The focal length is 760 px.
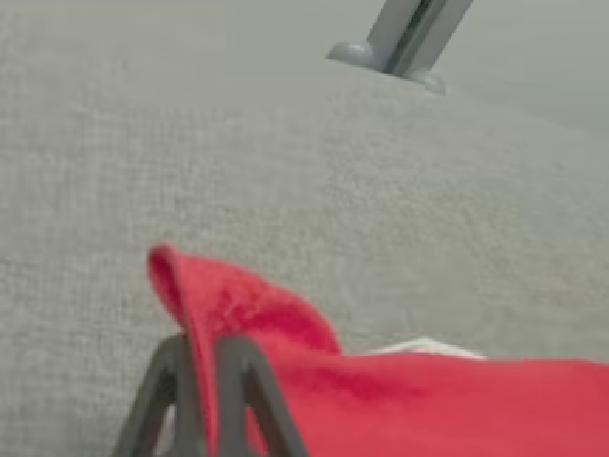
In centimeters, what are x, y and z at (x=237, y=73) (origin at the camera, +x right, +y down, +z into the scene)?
(-2.5, -5.8, 29.0)

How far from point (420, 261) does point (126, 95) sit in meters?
0.11

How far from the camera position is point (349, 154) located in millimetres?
273

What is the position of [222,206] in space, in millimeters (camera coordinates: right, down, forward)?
(-23, -6, 216)

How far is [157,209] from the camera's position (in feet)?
0.67

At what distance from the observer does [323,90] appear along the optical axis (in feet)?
1.02

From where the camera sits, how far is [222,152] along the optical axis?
239 mm

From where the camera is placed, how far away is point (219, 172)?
0.754 feet

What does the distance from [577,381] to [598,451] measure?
0.81 inches

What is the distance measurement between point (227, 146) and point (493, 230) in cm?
9.5

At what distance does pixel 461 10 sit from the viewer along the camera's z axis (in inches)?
26.30

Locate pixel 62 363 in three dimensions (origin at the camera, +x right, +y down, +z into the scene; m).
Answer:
(-0.051, 0.028, 0.154)

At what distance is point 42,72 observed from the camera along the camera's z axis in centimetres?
24.1

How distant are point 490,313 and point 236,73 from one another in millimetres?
132

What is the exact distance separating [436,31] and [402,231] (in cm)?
47.7

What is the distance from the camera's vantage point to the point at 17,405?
14.2 cm

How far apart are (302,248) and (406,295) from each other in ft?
0.10

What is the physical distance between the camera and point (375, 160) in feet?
0.91
